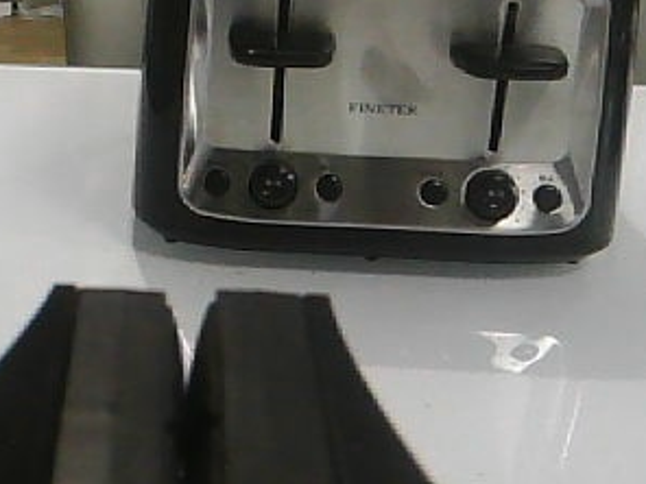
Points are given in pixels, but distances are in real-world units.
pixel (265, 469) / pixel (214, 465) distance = 0.4 centimetres
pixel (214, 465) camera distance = 8.7 centimetres
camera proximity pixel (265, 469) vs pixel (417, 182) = Pixel (265, 469)
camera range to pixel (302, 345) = 10.5 centimetres
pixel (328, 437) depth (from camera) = 9.1 centimetres
